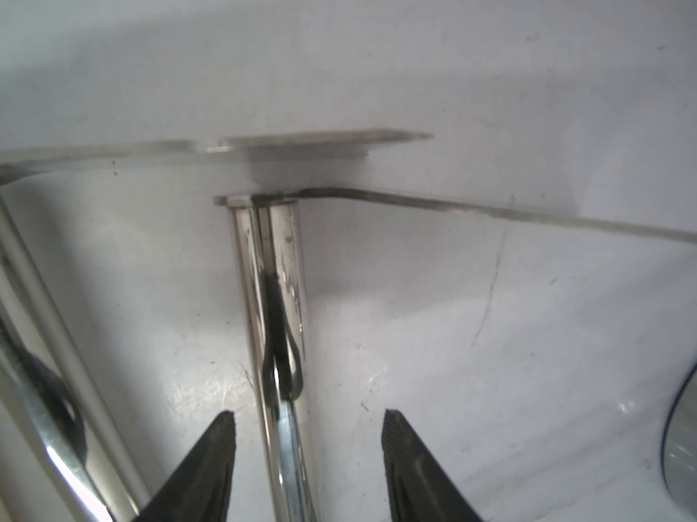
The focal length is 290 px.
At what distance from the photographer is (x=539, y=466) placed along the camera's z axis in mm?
165

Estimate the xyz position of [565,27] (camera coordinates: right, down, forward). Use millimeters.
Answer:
(78, -79, 118)

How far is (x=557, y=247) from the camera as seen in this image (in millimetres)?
138

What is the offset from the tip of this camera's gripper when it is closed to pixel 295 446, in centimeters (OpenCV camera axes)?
(-0.8, 1.4, 1.3)

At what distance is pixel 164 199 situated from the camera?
0.320 ft

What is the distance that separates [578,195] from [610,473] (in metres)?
0.146

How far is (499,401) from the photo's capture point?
0.150 m

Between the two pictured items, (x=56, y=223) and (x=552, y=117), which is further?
(x=552, y=117)

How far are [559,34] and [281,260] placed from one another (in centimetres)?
12.7

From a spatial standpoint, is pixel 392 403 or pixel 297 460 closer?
pixel 297 460

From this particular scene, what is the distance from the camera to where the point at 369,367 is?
5.16 inches

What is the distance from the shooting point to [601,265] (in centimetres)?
14.5

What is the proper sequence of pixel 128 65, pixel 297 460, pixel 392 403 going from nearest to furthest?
pixel 128 65, pixel 297 460, pixel 392 403

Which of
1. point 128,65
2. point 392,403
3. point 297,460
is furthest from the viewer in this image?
point 392,403

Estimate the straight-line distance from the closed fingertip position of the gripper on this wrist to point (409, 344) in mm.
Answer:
56

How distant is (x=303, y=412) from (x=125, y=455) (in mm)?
73

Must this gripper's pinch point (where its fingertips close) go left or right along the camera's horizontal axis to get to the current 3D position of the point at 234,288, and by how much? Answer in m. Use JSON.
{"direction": "left", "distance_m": 0.033}

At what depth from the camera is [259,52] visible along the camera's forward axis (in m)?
0.096

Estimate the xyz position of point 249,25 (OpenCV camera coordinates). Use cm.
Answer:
(-3.3, -7.3, 9.3)

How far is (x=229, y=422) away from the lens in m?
0.085

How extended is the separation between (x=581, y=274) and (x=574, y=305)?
14 millimetres

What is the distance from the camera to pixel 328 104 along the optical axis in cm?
10.4

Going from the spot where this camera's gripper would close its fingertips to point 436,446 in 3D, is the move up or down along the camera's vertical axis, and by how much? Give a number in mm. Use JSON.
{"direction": "down", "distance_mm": 33}

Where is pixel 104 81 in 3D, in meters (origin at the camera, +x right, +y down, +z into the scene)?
(-0.080, -0.055, 0.086)

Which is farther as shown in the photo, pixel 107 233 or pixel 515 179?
pixel 515 179

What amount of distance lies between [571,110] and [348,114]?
0.287 ft

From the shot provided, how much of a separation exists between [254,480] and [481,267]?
135 mm
